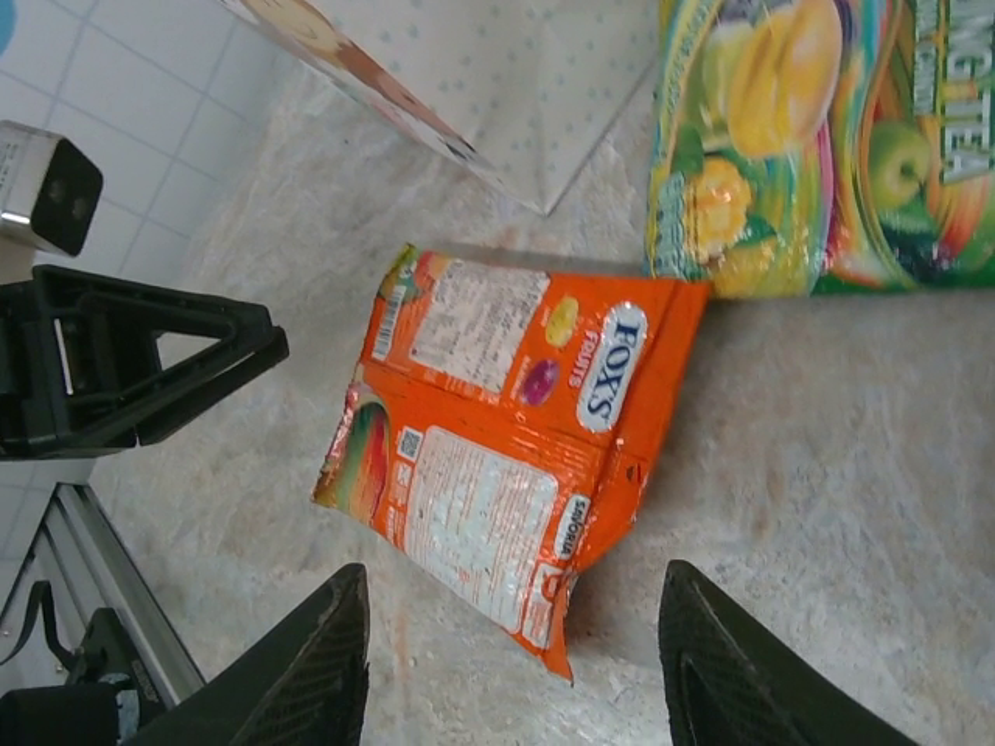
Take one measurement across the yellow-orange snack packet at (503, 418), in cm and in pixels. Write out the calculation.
Real size ≈ 12.5 cm
Opposite edges: (449, 588), (551, 272)
Size in pixels = √((551 − 449)² + (588 − 272)²) = 332 px
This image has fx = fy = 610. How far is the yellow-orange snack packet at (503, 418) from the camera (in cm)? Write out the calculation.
Distance from the camera = focal length × real size / size in pixels = 610 × 12.5 / 332 = 23.0 cm
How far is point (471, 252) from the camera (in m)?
0.303
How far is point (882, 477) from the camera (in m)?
0.165
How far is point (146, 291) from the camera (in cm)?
23.3
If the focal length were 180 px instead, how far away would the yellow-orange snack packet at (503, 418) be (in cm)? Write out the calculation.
Distance from the camera = focal length × real size / size in pixels = 180 × 12.5 / 332 = 6.8 cm
